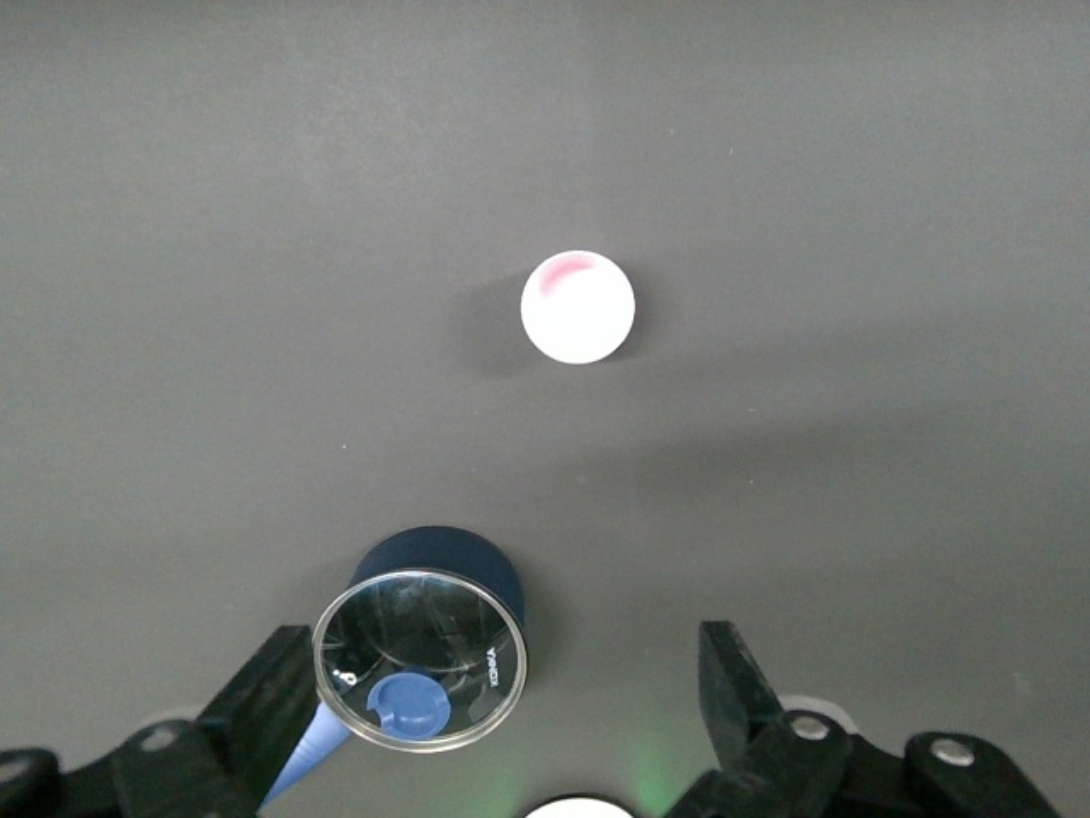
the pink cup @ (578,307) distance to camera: 17.9 in
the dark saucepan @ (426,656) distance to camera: 20.8 in
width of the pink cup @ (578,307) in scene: 3.1 in
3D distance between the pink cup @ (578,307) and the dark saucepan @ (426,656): 11.9 in
